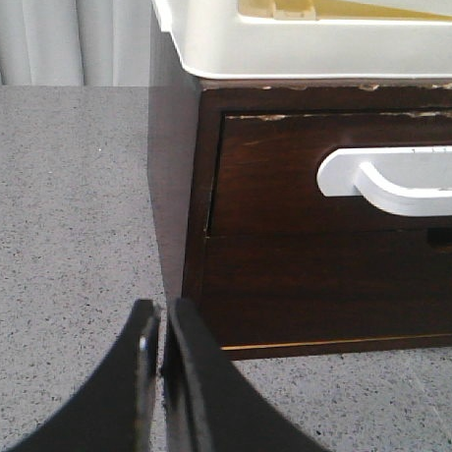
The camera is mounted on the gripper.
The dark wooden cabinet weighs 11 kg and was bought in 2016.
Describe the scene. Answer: A dark brown wooden cabinet with a white handle stands on a speckled grey surface, with a white container holding something yellowish on top of it. Dark gripper fingers reach in from the bottom of the view. A pale, ridged backdrop is visible at the upper left.
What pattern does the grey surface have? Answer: It is covered in fine dark and light speckles.
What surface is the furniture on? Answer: It is on a grey, stone-like surface.
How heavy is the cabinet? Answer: The cabinet weighs 11 kg.
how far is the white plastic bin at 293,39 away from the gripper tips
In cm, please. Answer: That's about 16.9 cm.
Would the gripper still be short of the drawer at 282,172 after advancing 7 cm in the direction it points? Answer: yes
